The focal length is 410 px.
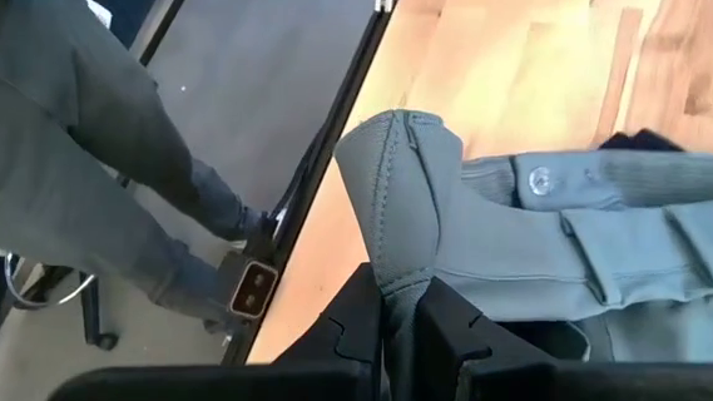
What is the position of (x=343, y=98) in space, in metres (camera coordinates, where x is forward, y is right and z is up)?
(0.413, -0.013, 0.103)

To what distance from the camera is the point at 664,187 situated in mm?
250

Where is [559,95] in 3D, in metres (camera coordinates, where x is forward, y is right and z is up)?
(0.351, 0.175, 0.090)

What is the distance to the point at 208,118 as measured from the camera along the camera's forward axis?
63.40 inches

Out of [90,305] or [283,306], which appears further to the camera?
[90,305]

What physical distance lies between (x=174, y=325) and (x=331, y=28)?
3.982ft

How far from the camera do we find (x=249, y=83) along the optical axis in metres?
1.611

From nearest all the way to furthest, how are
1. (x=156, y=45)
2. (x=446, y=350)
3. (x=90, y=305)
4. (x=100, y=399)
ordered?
1. (x=100, y=399)
2. (x=446, y=350)
3. (x=90, y=305)
4. (x=156, y=45)

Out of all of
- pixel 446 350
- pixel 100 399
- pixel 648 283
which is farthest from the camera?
pixel 648 283

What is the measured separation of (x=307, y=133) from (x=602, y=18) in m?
1.144

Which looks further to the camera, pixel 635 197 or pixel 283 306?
pixel 283 306

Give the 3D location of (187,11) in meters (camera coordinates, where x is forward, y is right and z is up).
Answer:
(1.890, -0.784, 0.873)

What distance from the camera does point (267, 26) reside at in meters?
1.697

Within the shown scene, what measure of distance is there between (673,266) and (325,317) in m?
0.230

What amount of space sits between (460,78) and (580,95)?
0.340ft

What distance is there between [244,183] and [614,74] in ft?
4.140

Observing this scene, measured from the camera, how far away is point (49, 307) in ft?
4.742

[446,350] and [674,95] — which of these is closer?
[446,350]

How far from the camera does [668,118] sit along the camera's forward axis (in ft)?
1.044

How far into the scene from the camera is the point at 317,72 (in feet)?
5.023

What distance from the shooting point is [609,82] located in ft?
1.122

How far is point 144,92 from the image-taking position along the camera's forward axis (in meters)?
0.720

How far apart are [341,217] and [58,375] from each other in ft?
4.950
